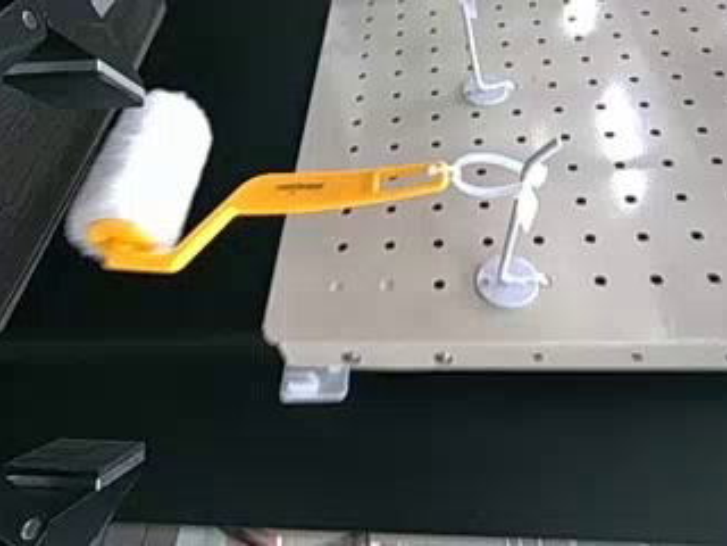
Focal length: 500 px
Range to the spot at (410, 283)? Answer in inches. Approx. 10.9 inches
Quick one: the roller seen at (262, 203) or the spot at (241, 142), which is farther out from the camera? The spot at (241, 142)
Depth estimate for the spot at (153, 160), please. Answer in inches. Approx. 8.4 inches
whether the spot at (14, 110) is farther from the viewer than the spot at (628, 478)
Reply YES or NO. YES
